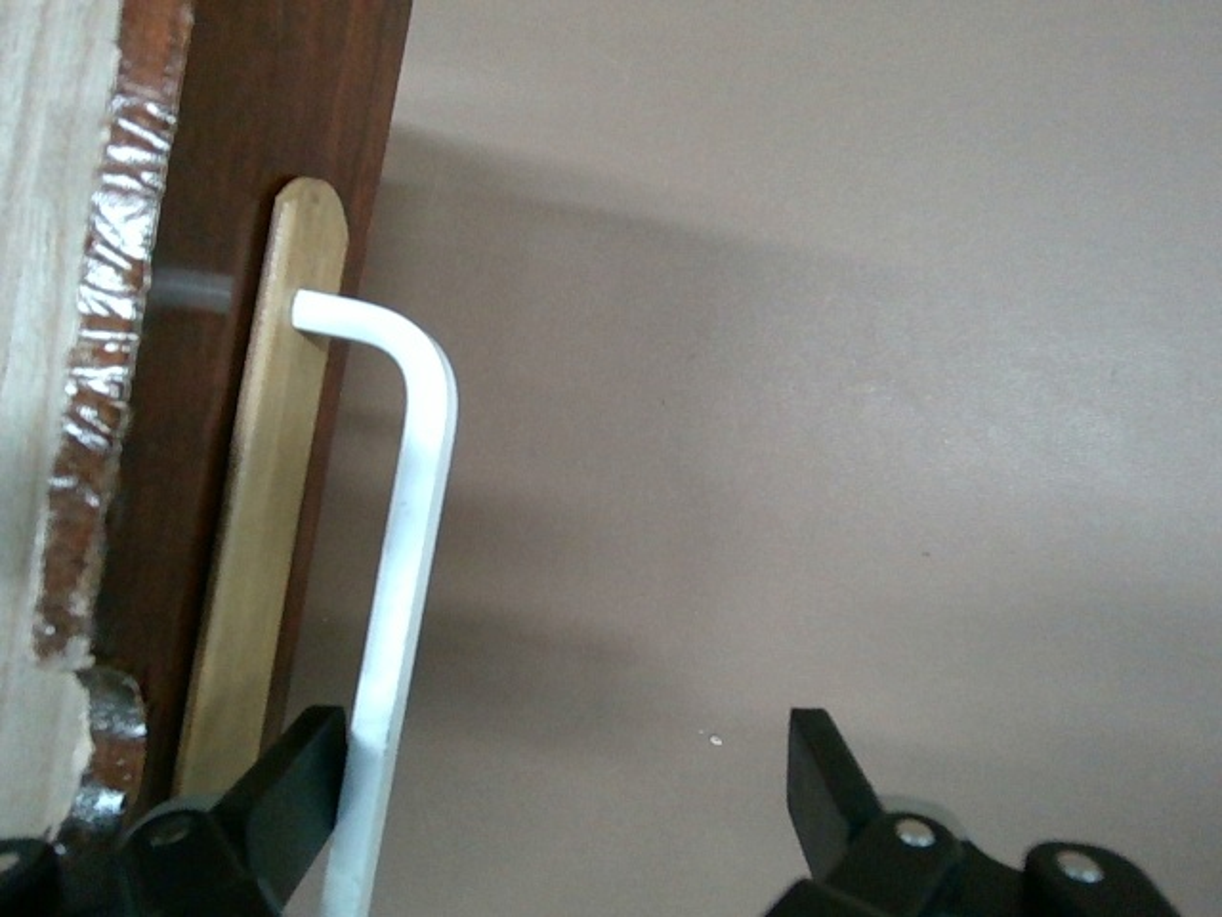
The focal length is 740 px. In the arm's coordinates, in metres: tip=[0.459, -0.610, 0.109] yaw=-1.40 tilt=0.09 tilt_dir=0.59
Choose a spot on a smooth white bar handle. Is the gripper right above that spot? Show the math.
Smooth white bar handle: pixel (319, 314)
Spot straight below the gripper: (602, 626)
Gap right in the picture ≈ -0.041 m
Gap up in the picture ≈ 0.091 m
Picture right, in the arm's axes = (cos(yaw), sin(yaw)) = (cos(-1.40), sin(-1.40)) = (0.170, -0.985)
Picture up, in the arm's axes = (-sin(yaw), cos(yaw)) = (0.985, 0.170)
Move = gap right × picture right + gap up × picture up = -0.041 × (0.170, -0.985) + 0.091 × (0.985, 0.170) = (0.083, 0.056) m
New position = tip + move = (0.459, -0.610) + (0.083, 0.056) = (0.542, -0.554) m
Length of the move = √(0.083² + 0.056²) = 0.100 m
Lined up (within 0.02 m)? 0.100 ≥ 0.02, so no
